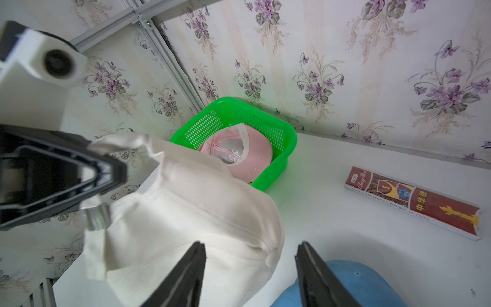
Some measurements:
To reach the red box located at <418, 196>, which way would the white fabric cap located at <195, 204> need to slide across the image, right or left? right
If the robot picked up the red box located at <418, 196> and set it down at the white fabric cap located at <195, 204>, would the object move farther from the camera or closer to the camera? closer
